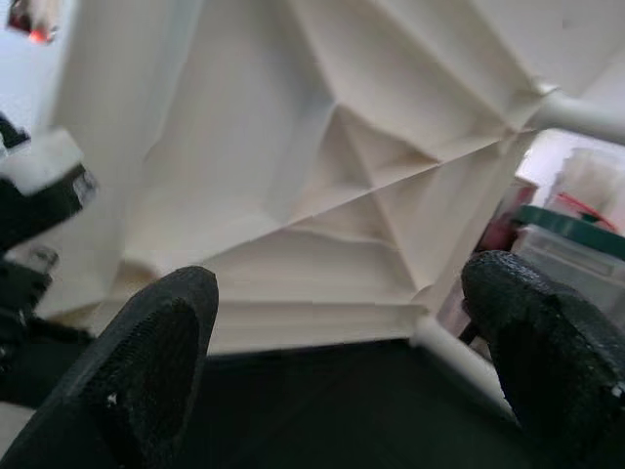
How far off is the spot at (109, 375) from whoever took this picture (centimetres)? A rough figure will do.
6 centimetres
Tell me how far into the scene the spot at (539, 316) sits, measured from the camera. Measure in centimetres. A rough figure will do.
7 centimetres
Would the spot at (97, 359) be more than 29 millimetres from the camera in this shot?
yes
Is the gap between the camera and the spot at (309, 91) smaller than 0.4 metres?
yes
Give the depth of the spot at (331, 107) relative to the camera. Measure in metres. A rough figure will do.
0.26 metres
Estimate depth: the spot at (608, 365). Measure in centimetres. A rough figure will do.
6 centimetres
